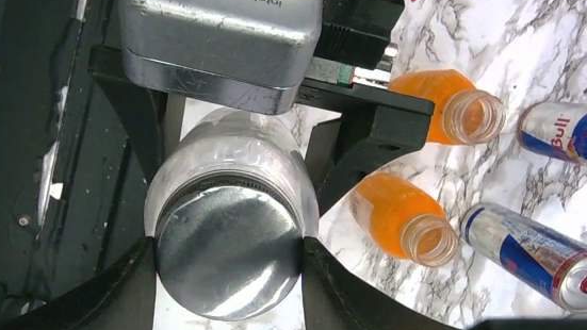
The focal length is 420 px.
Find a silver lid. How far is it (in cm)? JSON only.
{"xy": [228, 233], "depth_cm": 13.5}
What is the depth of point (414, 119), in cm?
14.5
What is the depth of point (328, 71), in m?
0.139
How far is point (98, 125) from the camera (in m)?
0.383
